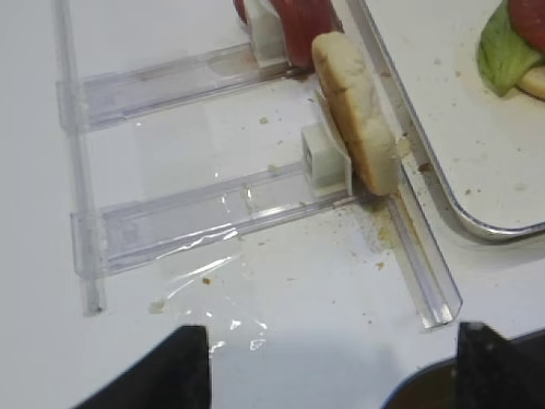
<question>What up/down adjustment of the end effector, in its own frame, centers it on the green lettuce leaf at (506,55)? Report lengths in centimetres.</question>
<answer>5.3 up</answer>
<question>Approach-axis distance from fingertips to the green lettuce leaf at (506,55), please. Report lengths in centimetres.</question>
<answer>24.0</answer>
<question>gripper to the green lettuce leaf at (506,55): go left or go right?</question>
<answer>right</answer>
